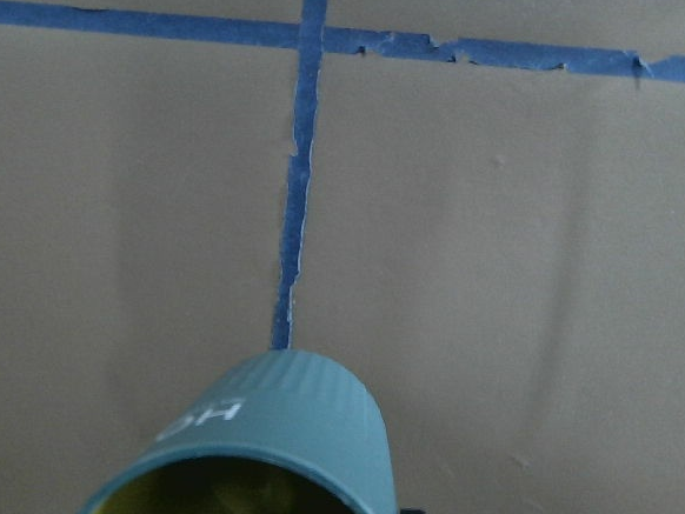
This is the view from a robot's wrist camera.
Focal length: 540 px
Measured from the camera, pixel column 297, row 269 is 9.1 in away.
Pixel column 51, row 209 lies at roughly 9.4 in from the camera.
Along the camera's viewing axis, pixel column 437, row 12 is 8.3 in out.
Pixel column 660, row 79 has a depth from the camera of 8.1 in.
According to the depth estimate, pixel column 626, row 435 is 8.8 in from the camera.
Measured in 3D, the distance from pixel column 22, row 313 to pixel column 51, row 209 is 1.9 in.
